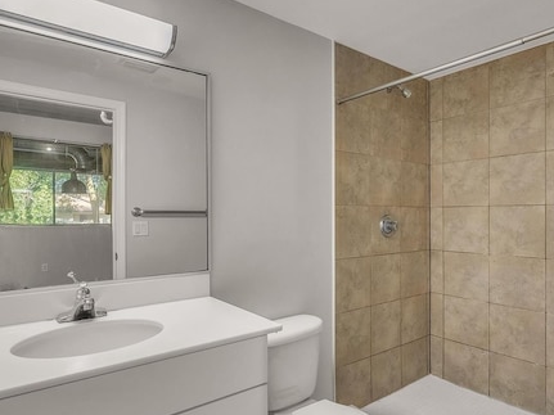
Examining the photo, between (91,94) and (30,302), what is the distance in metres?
0.78

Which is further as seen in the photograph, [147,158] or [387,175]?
[387,175]

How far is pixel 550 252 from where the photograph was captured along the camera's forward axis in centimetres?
214

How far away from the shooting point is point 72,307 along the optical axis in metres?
1.36

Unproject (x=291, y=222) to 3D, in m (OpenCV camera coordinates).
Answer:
(0.08, 0.08, 1.98)

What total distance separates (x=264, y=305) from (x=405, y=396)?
1.32m

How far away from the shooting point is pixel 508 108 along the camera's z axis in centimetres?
234

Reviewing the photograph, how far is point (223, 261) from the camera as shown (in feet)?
5.70

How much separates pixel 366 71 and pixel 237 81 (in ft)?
3.17

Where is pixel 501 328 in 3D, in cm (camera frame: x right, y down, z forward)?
(142, 76, 234)

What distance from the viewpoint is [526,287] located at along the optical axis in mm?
2243

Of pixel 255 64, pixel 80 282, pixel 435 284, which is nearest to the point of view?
pixel 80 282

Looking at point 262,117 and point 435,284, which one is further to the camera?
point 435,284

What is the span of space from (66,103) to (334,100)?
1.36 m

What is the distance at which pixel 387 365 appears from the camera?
2.42 m

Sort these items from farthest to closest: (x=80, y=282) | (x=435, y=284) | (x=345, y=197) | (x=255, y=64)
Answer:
(x=435, y=284)
(x=345, y=197)
(x=255, y=64)
(x=80, y=282)

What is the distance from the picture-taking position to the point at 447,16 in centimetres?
192

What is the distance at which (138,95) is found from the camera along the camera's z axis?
1.56 metres

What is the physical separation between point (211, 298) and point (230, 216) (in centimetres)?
38

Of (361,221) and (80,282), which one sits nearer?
(80,282)

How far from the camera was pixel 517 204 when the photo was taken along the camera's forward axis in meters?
2.29

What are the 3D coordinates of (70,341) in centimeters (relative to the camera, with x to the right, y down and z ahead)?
(-68, 44, 126)

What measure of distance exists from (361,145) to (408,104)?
0.59 metres
